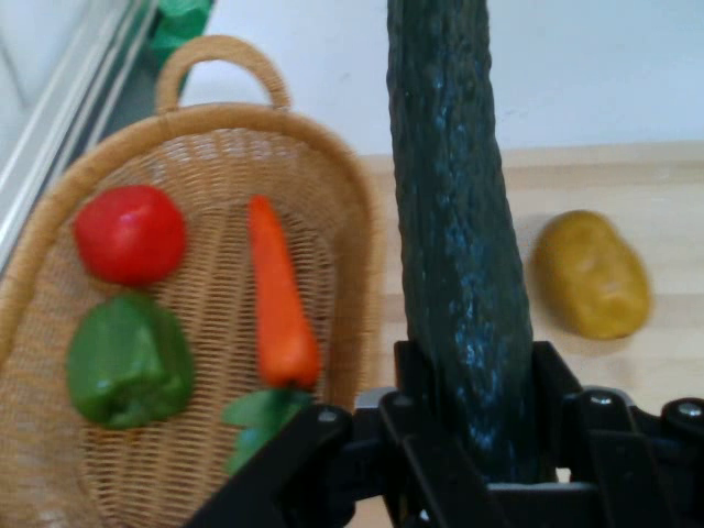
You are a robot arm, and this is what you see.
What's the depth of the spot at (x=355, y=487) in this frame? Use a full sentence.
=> From where the picture was taken, the spot at (x=355, y=487) is about 13.5 cm away.
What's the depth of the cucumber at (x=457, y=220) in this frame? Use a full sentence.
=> From where the picture was taken, the cucumber at (x=457, y=220) is about 16.9 cm away.
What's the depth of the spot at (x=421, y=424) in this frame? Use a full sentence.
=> From where the picture was taken, the spot at (x=421, y=424) is about 12.4 cm away.
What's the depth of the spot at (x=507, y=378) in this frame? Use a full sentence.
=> From where the picture was taken, the spot at (x=507, y=378) is about 15.9 cm away.
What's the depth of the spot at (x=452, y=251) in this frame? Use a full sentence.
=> From where the picture was taken, the spot at (x=452, y=251) is about 16.7 cm away.
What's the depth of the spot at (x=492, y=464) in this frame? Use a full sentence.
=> From where the picture was taken, the spot at (x=492, y=464) is about 15.3 cm away.
